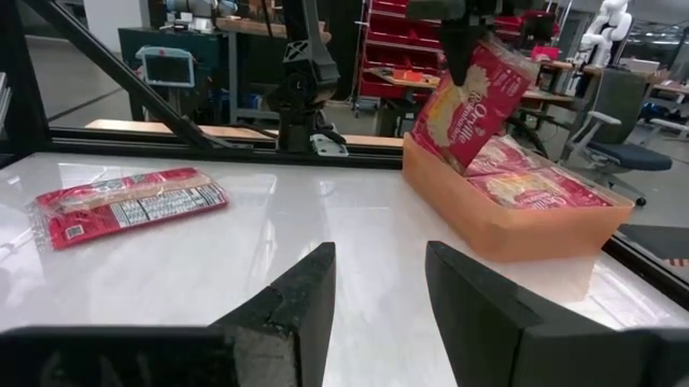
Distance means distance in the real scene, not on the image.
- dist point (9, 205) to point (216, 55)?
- 218.2 centimetres.
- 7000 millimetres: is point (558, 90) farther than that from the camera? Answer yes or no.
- No.
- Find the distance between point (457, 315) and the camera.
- 8.2 centimetres.
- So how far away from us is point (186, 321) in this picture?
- 25.0 centimetres.
